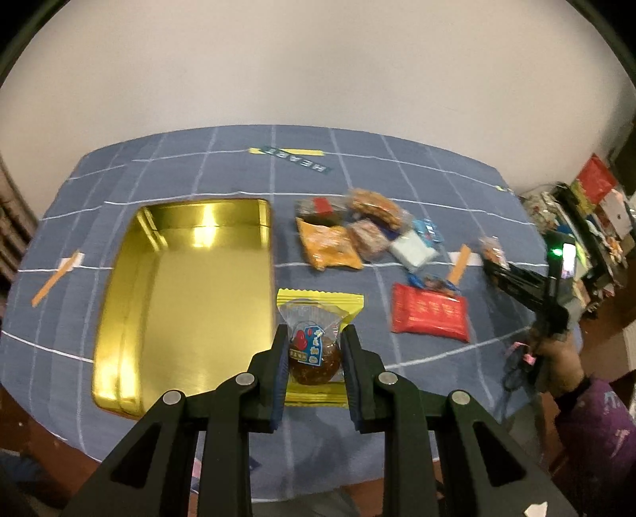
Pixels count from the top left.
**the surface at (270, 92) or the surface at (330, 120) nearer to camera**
surface at (270, 92)

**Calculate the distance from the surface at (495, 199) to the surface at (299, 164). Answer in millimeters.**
470

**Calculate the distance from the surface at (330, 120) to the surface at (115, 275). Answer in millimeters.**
496

